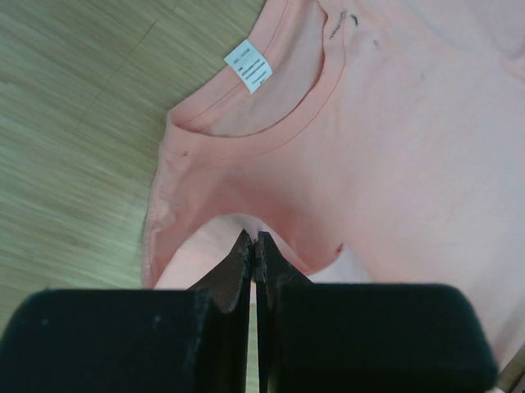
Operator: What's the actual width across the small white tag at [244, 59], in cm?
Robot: 3.4 cm or so.
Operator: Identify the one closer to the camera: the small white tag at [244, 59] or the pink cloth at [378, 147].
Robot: I'd say the small white tag.
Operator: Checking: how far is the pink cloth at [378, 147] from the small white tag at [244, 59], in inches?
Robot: Roughly 6.3 in in a straight line.
